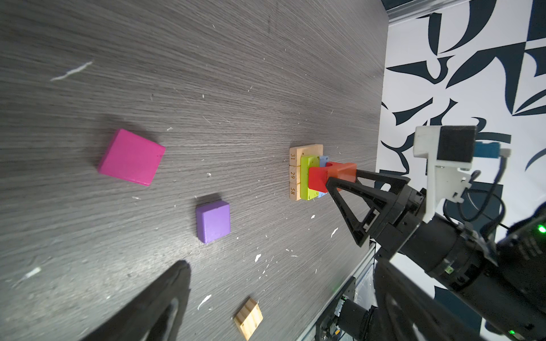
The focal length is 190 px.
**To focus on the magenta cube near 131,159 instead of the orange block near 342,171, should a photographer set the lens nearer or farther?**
nearer

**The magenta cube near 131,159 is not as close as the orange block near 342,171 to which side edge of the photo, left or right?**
right

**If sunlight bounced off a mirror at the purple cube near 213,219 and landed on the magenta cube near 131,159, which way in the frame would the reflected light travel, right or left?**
left

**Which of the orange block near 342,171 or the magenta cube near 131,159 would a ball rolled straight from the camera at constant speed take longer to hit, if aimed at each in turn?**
the orange block

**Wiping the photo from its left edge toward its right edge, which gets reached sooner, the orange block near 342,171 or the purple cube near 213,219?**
the purple cube

